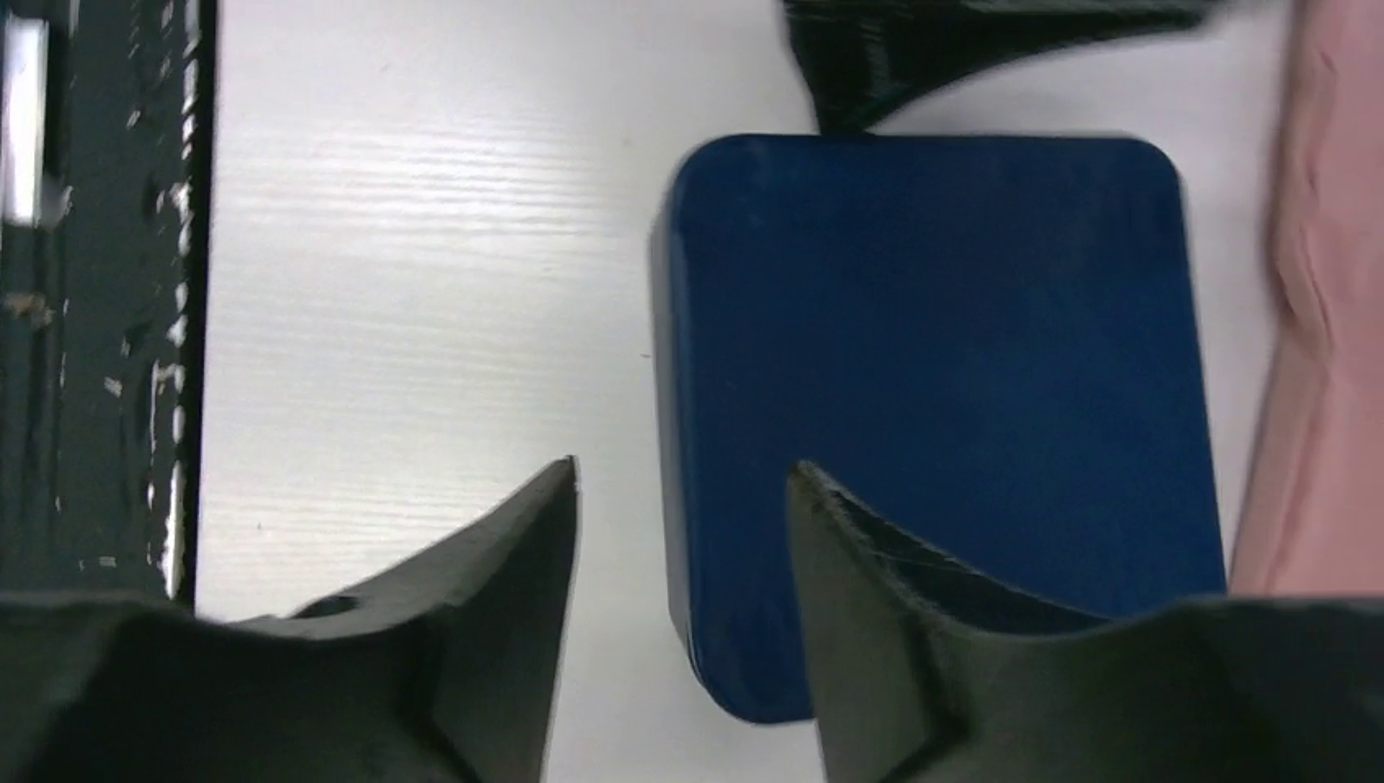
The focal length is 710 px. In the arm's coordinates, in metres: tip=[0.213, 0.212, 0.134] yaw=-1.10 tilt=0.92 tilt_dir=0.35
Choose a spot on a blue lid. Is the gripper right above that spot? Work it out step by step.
Blue lid: pixel (929, 335)
Where the gripper would land: (629, 445)
Gap right in the image ~ 0.091 m
Gap up in the image ~ 0.037 m
Image right, in the arm's axes = (cos(yaw), sin(yaw)) = (cos(-1.10), sin(-1.10)) = (0.454, -0.891)
Image up, in the arm's axes = (-sin(yaw), cos(yaw)) = (0.891, 0.454)
Move = gap right * image right + gap up * image up = 0.091 * (0.454, -0.891) + 0.037 * (0.891, 0.454) = (0.074, -0.064) m
Target = tip + move = (0.213, 0.212) + (0.074, -0.064) = (0.287, 0.148) m
Distance to move = sqrt(0.074**2 + (-0.064)**2) = 0.098 m
Lined up (within 0.02 m)? 0.098 >= 0.02, so no
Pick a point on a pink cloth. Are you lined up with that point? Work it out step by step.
Pink cloth: pixel (1309, 550)
Where the gripper would land: (629, 445)
Gap right in the image ~ 0.292 m
Gap up in the image ~ -0.046 m
Image right, in the arm's axes = (cos(yaw), sin(yaw)) = (cos(-1.10), sin(-1.10)) = (0.454, -0.891)
Image up, in the arm's axes = (-sin(yaw), cos(yaw)) = (0.891, 0.454)
Move = gap right * image right + gap up * image up = 0.292 * (0.454, -0.891) + (-0.046) * (0.891, 0.454) = (0.092, -0.281) m
Target = tip + move = (0.213, 0.212) + (0.092, -0.281) = (0.305, -0.069) m
Distance to move = sqrt(0.092**2 + (-0.281)**2) = 0.296 m
Lined up (within 0.02 m)? 0.296 >= 0.02, so no
